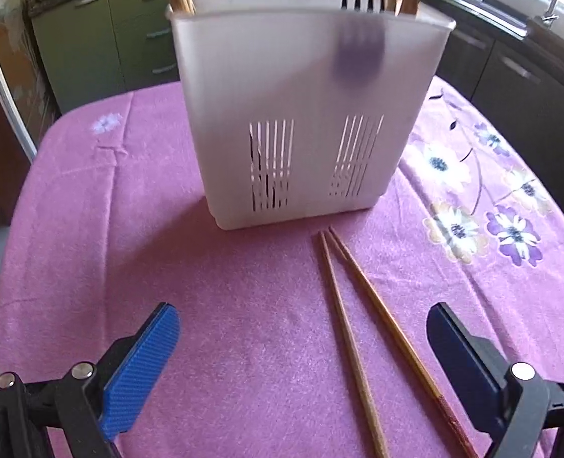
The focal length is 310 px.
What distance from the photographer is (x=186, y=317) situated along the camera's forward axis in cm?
19.0

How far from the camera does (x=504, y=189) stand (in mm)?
271

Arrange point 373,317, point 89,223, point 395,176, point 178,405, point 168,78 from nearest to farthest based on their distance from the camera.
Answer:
1. point 178,405
2. point 373,317
3. point 89,223
4. point 395,176
5. point 168,78

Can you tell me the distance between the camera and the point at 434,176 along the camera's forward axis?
0.898 feet

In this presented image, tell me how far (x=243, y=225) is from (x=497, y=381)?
7.57 inches

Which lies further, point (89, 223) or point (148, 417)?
point (89, 223)

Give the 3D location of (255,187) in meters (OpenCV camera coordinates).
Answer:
(-0.017, -0.026, 0.195)

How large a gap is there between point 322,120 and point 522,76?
2.547ft

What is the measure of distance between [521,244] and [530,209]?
63mm

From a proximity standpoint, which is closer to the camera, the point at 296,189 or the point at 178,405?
the point at 178,405

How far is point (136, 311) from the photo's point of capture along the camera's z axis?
19.0 centimetres

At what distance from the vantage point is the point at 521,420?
43 mm

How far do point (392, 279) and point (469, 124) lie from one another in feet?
0.89

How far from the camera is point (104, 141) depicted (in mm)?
293

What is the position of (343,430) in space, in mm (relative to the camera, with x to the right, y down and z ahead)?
(34, 118, 151)

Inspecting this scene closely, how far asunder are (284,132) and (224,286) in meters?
0.11

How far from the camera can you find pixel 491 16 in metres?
0.60

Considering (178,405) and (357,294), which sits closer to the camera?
(178,405)

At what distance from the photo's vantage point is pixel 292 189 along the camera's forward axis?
0.20 metres

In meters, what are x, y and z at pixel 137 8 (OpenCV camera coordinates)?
(-0.728, -1.059, 1.108)

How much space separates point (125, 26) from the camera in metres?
1.15

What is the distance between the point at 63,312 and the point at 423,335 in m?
0.26

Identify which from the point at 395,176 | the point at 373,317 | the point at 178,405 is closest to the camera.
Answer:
the point at 178,405
